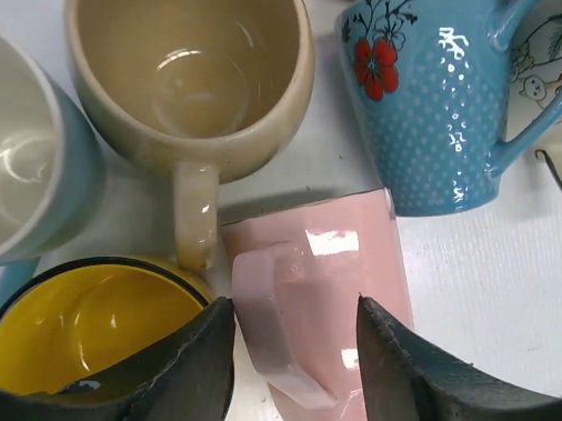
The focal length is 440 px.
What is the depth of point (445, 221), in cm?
27.0
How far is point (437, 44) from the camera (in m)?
0.181
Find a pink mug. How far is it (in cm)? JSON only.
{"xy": [304, 261], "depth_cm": 17.0}
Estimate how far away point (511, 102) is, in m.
0.234
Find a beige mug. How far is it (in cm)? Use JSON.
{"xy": [193, 70], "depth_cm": 22.5}
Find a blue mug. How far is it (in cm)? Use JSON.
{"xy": [423, 53], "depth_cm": 18.3}
